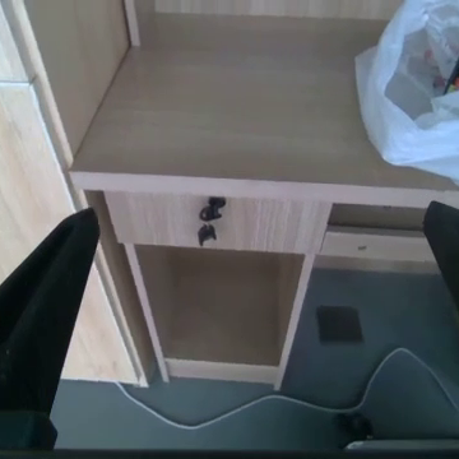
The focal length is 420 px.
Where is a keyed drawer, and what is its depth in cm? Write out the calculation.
Location: (182, 221)
Endpoints: (111, 216), (324, 228)
Span in the image = sqrt((324 - 111)^2 + (228 - 216)^2) = 213 px
Physical span ≈ 28.2 cm
Depth = focal length * physical span / span in the image = 420 * 28.2 / 213 = 55.6 cm
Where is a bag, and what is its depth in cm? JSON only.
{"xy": [457, 134], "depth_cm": 42.5}
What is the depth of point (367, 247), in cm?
57.0
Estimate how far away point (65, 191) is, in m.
0.510
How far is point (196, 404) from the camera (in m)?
0.997
